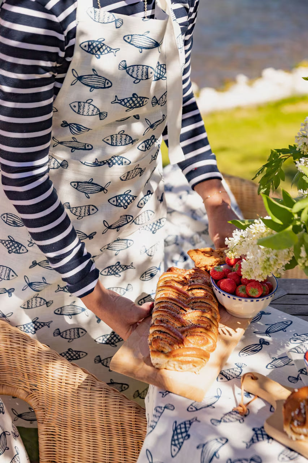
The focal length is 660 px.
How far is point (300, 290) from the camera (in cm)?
183.4
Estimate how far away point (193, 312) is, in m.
1.44
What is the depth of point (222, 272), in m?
1.50
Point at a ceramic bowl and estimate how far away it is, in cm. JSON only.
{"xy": [243, 302], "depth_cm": 143.8}
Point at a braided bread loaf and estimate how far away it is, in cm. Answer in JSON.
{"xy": [183, 320], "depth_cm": 141.5}
